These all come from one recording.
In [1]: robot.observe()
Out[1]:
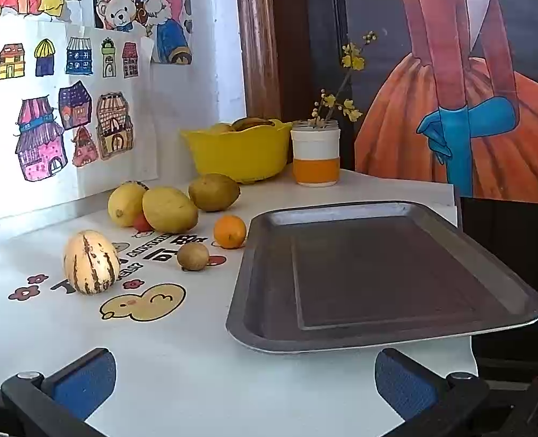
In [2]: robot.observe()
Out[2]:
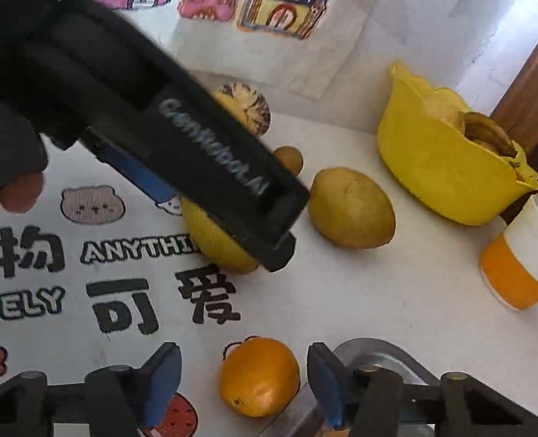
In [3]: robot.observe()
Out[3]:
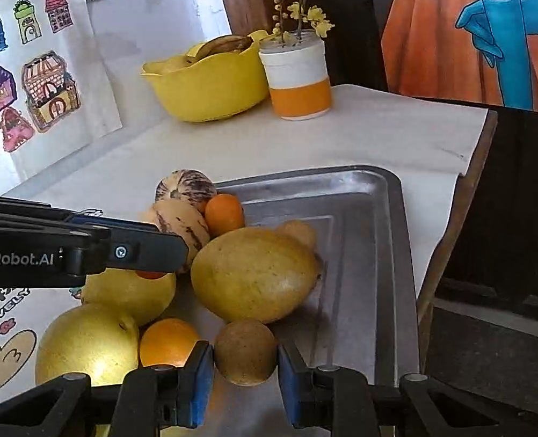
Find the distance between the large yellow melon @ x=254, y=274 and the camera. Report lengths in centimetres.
19.7 cm

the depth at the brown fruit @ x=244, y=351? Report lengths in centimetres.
13.3 cm

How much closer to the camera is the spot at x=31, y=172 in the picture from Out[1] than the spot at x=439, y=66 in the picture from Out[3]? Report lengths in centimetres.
23.9 cm

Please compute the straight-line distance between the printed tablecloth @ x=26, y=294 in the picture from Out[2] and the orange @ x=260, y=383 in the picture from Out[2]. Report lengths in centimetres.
11.3 cm

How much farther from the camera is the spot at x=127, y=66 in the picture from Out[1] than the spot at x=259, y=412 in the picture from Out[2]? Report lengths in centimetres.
44.3 cm

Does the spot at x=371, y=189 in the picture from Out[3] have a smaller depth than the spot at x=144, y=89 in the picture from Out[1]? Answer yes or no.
yes

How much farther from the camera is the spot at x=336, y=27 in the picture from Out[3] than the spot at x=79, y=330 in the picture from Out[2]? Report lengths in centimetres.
60.3 cm

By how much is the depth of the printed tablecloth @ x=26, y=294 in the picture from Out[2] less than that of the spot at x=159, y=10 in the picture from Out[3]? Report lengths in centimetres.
43.9 cm

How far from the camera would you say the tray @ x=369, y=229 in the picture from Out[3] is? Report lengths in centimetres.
26.9 cm

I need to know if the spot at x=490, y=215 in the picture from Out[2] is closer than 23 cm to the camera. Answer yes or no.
no

